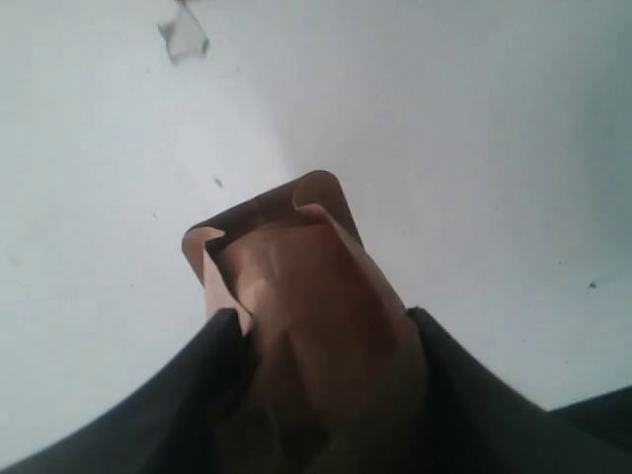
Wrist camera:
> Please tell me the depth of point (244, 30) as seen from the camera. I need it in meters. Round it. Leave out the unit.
0.23
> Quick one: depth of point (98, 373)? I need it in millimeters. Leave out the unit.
304
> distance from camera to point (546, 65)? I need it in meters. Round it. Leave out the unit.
0.23
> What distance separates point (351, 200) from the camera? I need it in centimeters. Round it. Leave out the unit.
26
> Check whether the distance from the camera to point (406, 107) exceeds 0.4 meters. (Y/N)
N.
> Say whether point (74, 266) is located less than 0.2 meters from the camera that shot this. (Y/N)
N.
